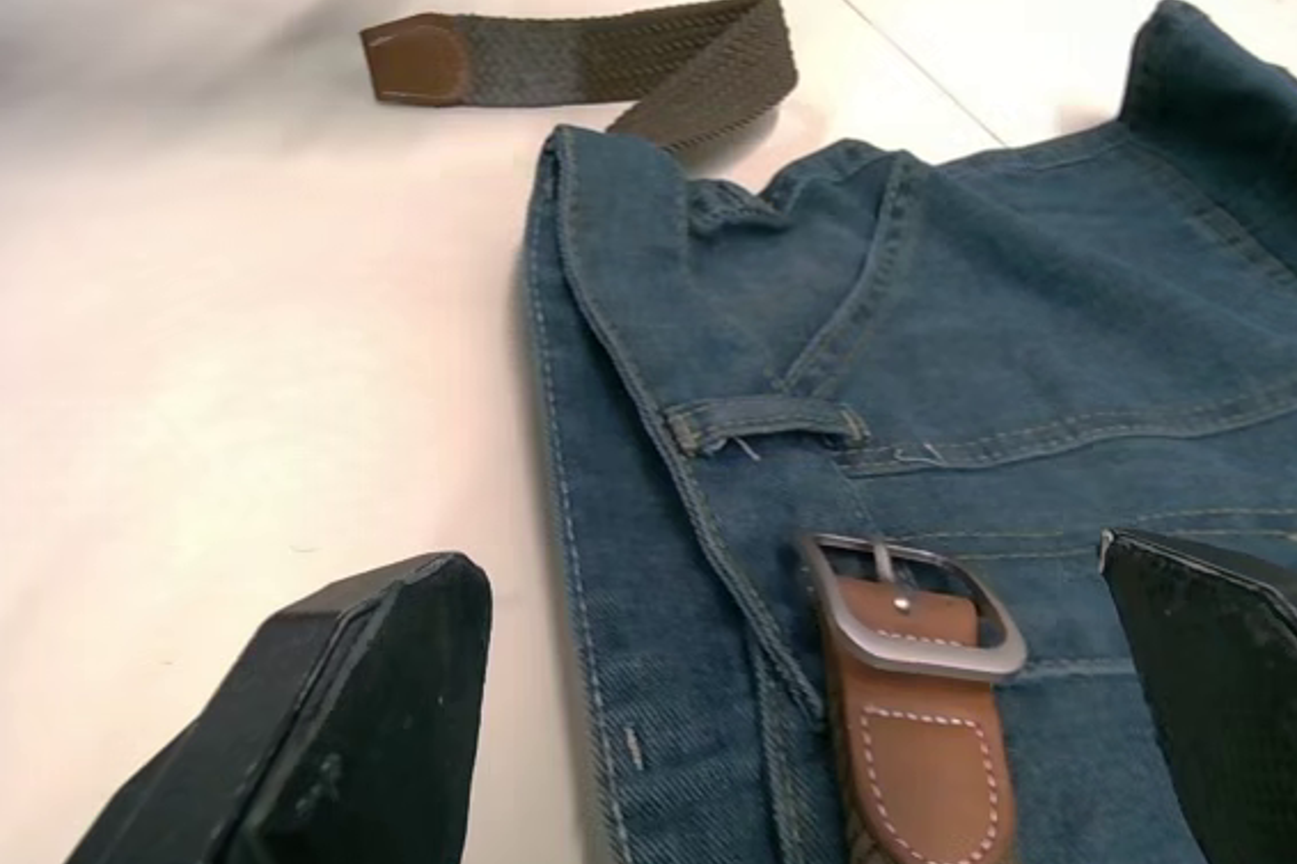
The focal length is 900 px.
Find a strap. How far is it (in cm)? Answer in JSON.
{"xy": [704, 67], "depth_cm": 30.8}
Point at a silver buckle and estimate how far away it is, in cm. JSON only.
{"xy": [904, 656], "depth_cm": 15.7}
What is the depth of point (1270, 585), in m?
0.075
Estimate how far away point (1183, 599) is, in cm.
8.6
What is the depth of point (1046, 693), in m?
0.178
